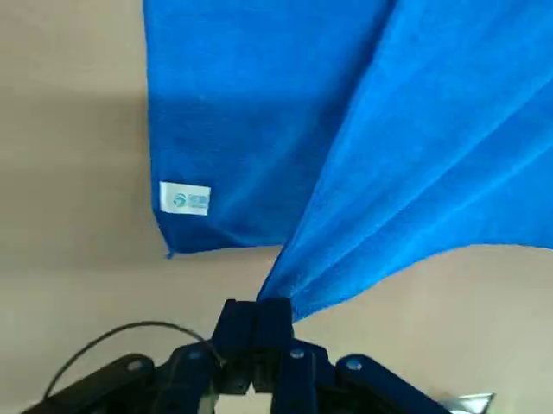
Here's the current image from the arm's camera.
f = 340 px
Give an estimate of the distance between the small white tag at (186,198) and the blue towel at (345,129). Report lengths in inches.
It comes to 5 inches.
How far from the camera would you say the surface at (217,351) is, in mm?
Its depth is about 107 millimetres.
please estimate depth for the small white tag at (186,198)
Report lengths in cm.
Maybe 24 centimetres.
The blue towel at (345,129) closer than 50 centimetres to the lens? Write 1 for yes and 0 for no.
1
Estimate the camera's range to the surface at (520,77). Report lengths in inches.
I'd estimate 9 inches.
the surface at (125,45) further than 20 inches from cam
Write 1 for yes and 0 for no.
0
